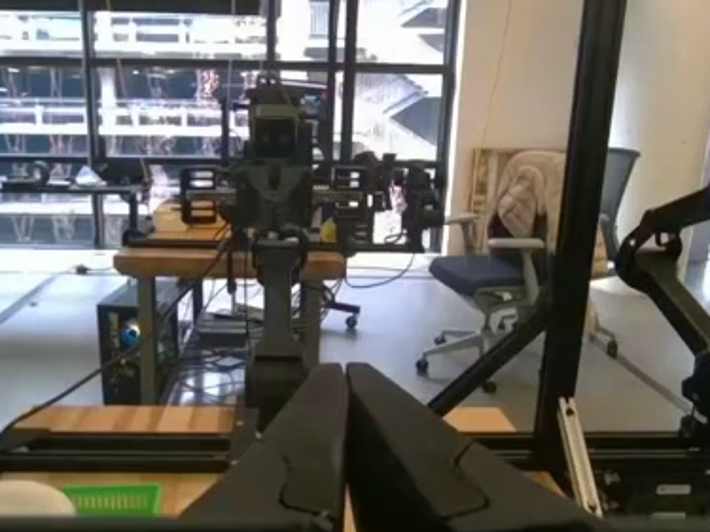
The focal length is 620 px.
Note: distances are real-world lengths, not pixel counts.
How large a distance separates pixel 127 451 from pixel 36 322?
125.25 inches

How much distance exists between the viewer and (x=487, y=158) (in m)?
3.919

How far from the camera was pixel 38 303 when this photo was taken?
3.874 metres

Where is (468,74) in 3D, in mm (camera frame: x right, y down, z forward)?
(720, -1231, 4076)

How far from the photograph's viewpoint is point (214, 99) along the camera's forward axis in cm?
404.5

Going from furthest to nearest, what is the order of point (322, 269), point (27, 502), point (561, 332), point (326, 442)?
point (322, 269) → point (561, 332) → point (27, 502) → point (326, 442)

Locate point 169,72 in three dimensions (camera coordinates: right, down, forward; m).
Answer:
(-1.231, -1.277, 3.989)

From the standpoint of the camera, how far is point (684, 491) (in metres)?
0.839

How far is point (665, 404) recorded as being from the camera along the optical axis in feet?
9.252

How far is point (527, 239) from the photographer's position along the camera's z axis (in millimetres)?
2805

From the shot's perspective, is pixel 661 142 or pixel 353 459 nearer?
pixel 353 459

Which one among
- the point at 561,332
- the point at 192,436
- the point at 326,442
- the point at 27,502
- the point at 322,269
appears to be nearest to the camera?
the point at 326,442

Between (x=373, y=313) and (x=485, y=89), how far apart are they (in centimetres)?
162.6

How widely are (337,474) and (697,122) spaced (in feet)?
14.492

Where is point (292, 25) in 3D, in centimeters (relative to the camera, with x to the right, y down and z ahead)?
(-40.9, -154.1, 395.3)

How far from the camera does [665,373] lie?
10.363 ft

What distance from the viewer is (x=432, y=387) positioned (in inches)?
112.78

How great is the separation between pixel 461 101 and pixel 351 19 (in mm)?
877

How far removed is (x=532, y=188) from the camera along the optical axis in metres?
2.849

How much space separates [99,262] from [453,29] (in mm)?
2924

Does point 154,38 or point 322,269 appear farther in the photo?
point 154,38

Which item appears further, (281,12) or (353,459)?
(281,12)

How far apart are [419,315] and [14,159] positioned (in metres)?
2.933
